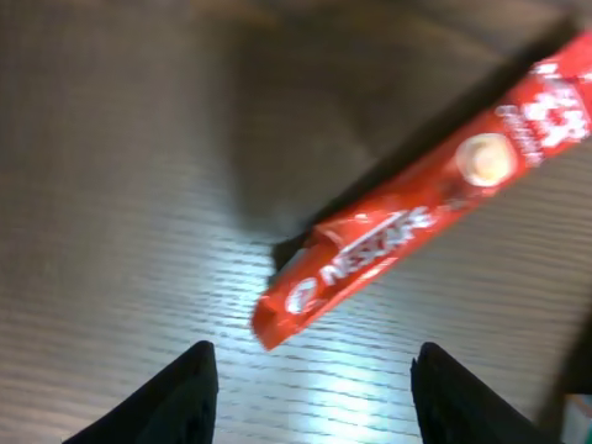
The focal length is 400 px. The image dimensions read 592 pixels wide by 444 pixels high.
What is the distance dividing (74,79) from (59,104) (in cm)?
1.1

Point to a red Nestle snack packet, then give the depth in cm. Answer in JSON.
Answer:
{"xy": [432, 202], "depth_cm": 13.6}

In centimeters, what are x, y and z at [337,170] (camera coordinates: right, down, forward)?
(1.6, -1.9, 15.0)

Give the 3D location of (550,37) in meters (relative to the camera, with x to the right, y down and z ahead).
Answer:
(0.090, -0.065, 0.137)

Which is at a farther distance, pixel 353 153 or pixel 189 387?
pixel 353 153

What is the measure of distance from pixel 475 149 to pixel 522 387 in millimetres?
109

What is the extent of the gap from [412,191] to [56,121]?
132mm

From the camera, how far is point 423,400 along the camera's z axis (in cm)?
8.3

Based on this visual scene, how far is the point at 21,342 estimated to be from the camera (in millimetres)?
170

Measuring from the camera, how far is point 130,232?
158 mm

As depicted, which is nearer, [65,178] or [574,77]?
[574,77]

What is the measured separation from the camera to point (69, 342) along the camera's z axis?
6.68 inches

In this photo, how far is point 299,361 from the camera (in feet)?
0.552

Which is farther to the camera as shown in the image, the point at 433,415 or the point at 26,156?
the point at 26,156

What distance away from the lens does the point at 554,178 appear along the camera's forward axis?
14.7 centimetres

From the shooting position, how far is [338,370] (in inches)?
6.64

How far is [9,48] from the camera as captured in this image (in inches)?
5.68

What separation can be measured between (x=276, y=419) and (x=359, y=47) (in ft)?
0.510
